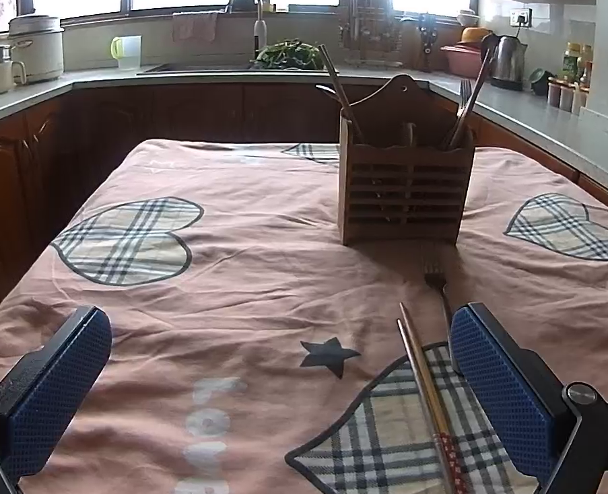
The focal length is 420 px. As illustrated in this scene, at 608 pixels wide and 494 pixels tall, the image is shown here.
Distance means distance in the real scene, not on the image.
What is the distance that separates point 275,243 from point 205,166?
27.2cm

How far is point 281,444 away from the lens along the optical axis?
0.790 ft

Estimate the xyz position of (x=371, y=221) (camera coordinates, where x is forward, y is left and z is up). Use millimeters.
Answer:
(461, -75, 27)

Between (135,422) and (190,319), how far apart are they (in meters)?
0.111

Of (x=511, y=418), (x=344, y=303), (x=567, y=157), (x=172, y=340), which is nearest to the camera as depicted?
(x=511, y=418)

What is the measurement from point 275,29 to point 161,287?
70.66 inches

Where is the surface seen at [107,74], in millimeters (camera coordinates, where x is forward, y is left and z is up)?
(1527, 844, 722)

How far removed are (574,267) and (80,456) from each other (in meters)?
0.506

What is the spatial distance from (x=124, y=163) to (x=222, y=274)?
41.1 cm

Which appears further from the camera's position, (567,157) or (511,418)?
(567,157)

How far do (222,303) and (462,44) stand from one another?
1.915m

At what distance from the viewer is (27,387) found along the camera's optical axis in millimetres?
68

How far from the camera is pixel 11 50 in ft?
4.121

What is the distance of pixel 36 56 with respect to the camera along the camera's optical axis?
1.325 m

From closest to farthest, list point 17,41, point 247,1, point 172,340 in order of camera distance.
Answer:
point 172,340 < point 17,41 < point 247,1

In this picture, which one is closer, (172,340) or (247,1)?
(172,340)

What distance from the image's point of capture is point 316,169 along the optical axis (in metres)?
0.677

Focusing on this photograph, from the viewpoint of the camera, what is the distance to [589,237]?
469 millimetres

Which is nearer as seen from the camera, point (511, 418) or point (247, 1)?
point (511, 418)

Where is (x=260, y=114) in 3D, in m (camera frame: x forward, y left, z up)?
(1.501, 0.163, 0.498)

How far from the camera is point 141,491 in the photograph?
0.650ft

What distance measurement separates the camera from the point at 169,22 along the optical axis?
176.1 centimetres

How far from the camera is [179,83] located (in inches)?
55.77
